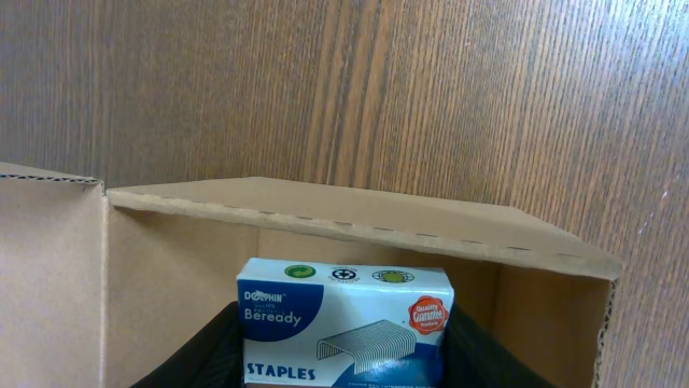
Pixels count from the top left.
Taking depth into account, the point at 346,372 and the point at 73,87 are 25.1 centimetres apart.
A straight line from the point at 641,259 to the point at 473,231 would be 12.0 centimetres long.
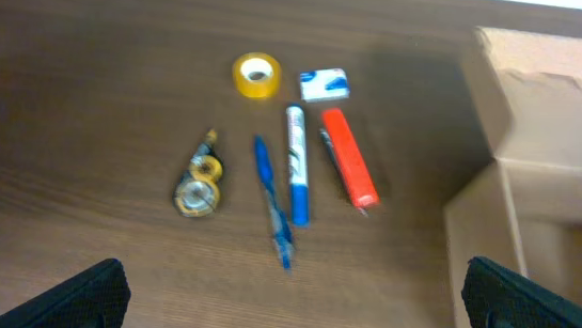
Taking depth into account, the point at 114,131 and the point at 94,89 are 7.2 centimetres apart.
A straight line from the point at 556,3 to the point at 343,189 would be 47.1 centimetres long.
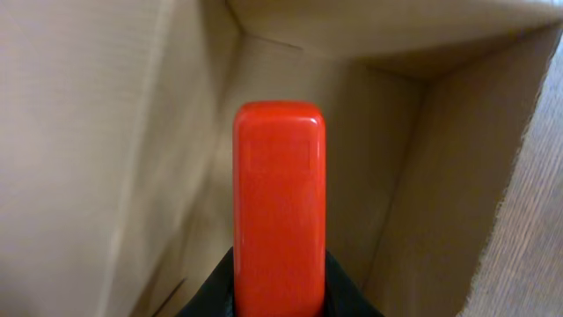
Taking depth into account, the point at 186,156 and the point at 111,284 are 6.9 centimetres apart.
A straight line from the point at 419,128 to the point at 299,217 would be 15.6 centimetres long.
